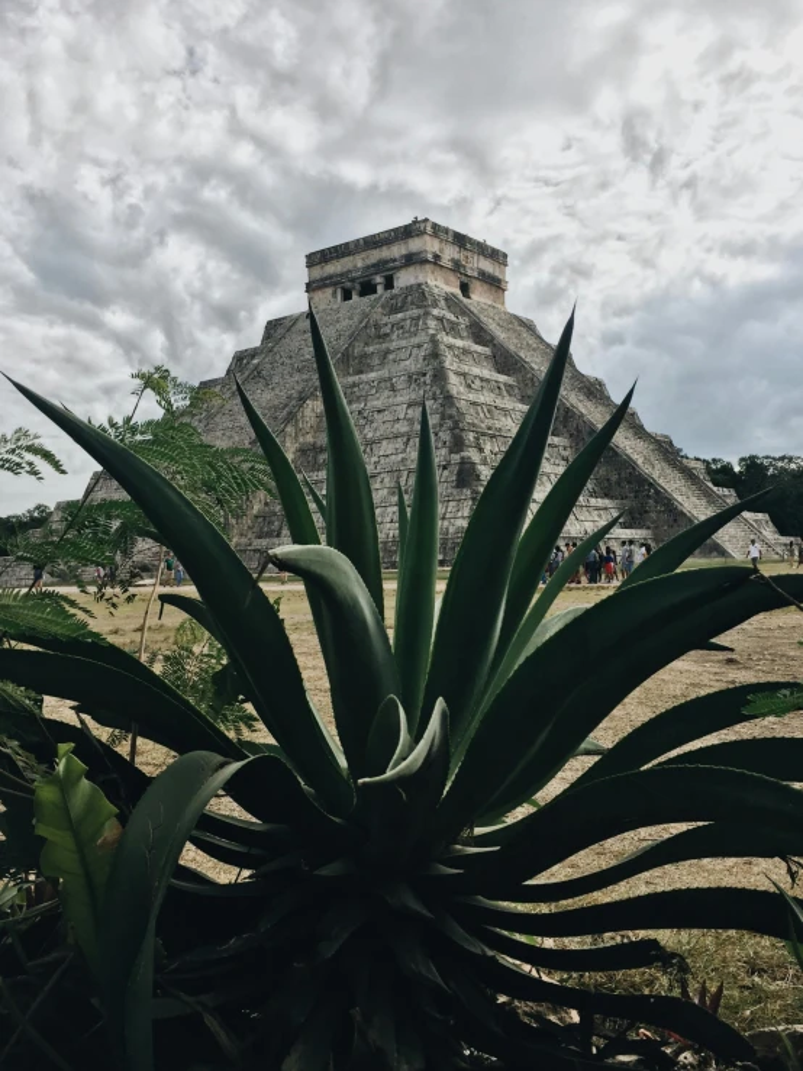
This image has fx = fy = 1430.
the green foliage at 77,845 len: 1.2 ft
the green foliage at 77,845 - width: 0.4 ft
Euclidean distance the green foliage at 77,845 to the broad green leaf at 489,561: 2.7 ft
